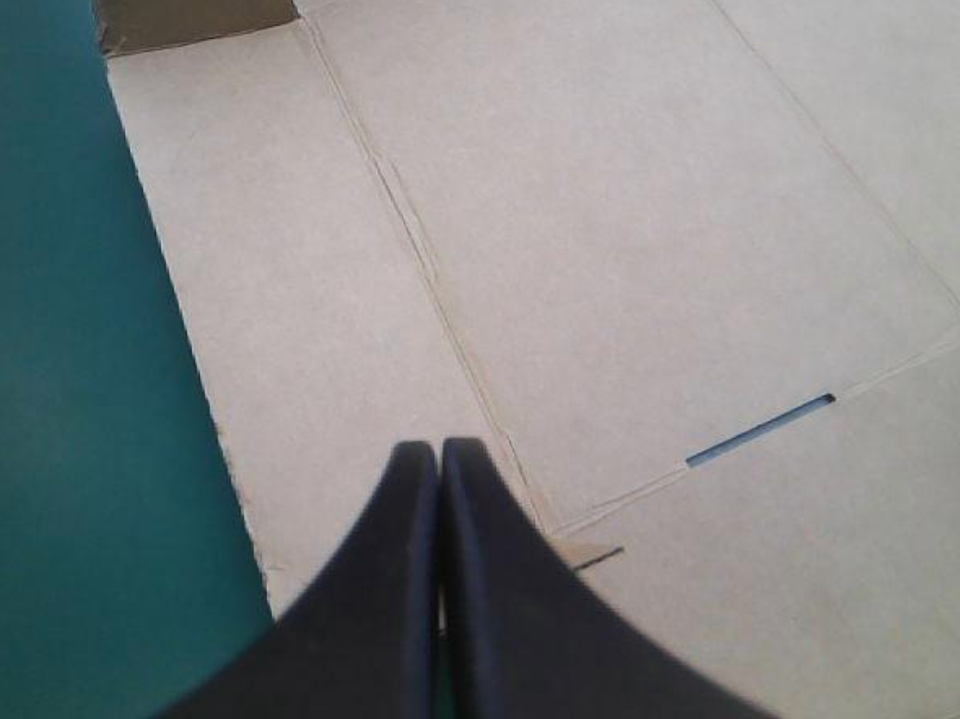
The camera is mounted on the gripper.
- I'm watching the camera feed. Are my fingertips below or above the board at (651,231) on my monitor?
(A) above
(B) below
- (B) below
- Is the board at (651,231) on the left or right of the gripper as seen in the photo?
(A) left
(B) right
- (B) right
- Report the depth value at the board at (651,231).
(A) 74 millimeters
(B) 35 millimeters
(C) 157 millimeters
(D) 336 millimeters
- (D) 336 millimeters
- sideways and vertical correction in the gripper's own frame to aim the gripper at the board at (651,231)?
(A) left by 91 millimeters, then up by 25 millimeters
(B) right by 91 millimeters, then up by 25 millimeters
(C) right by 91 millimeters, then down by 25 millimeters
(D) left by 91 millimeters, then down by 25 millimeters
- (C) right by 91 millimeters, then down by 25 millimeters
